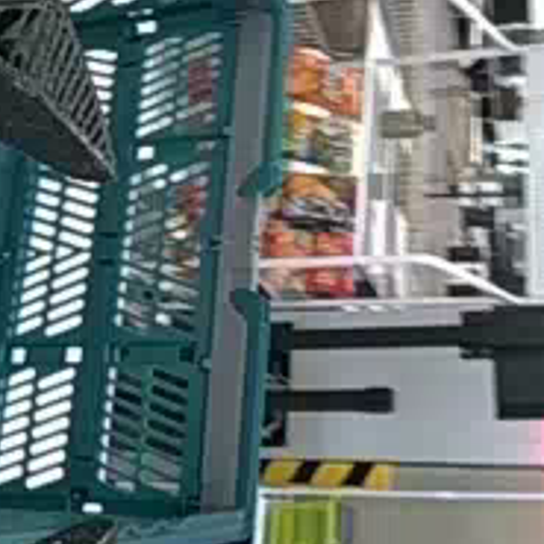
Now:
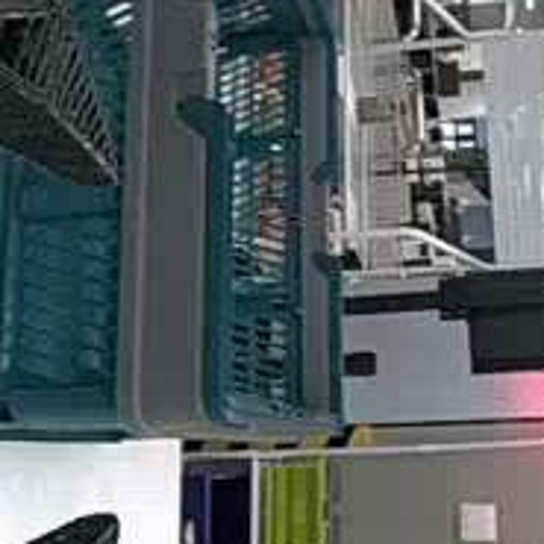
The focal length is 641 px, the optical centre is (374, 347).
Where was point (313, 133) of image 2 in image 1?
[245, 133]
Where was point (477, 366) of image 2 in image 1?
[503, 410]
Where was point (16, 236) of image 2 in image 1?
out of view
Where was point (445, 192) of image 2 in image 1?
[497, 217]
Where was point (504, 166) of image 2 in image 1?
[541, 190]
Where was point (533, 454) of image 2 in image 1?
out of view
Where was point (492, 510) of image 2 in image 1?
out of view
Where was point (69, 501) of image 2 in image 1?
out of view
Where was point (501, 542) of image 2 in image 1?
out of view
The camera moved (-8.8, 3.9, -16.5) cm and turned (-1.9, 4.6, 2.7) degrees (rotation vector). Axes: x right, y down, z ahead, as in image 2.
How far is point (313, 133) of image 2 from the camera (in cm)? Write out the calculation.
Same point in image 1: (245, 133)
Lens distortion: small
Without the rotation = (245, 133) rotated by (1.9, -4.6, -2.7) degrees = (178, 112)
Parallax in x = 178 - 313 = -135 px
Pixels from centre = 178 - 374 = -196 px
Depth = (focal length × move right - pixels from centre × move ahead) / parallax = (641 × (-8.8) - (-196) × (-16.5)) / (-135) = (-5640.8 - 3234) / (-135) = -8874.8 / (-135) = 65.7 cm
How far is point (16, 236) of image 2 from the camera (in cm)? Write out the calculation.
Same point in image 1: out of view, so can't triangulate
Depth by eye ≈ 36.9 cm
